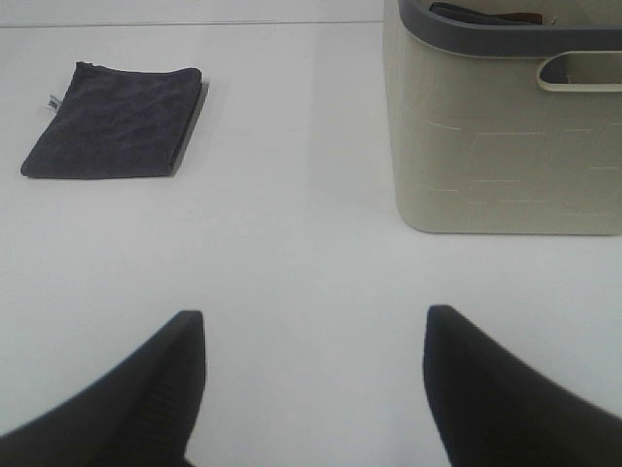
**Question:** Work out how much farther the spot at (31,64) lies from the camera than the spot at (482,322) does. Reply in plain English.
**Answer:** Measured from the camera, the spot at (31,64) sits behind the spot at (482,322) by 0.256 metres.

**Question:** Distance between the white tabletop at (293,244) and the spot at (527,51) please
Reply in plain English.
**Answer:** The estimated distance from the spot at (527,51) to the white tabletop at (293,244) is 0.243 metres.

**Question:** How far does the camera sit from the white tabletop at (293,244)? Reply in plain English.
**Answer:** The white tabletop at (293,244) lies at roughly 0.442 metres from the camera.

**Question:** I'd like to know the distance between the spot at (482,322) and the spot at (165,426). Reply in plain English.
**Answer:** Straight-line distance, the spot at (482,322) to the spot at (165,426): 0.342 metres.

**Question:** Estimate, in the real 3D scene, the distance from the spot at (61,59) to the spot at (16,412). Reply in plain English.
**Answer:** The vector from the spot at (61,59) to the spot at (16,412) has a length of 0.472 metres.

**Question:** Relative to the spot at (165,426), how far back does the spot at (61,59) sit? Reply in plain English.
**Answer:** The spot at (61,59) sits deeper in the scene than the spot at (165,426), by 0.558 metres.

**Question:** How much distance separates the camera from the spot at (16,412)? Reply in plain English.
**Answer:** The distance from the camera to the spot at (16,412) comes out to 0.352 metres.

**Question:** How far away does the spot at (527,51) sit from the point where this was shot? Reply in plain English.
**Answer:** Judging by eye, the spot at (527,51) is 0.289 metres from the camera.

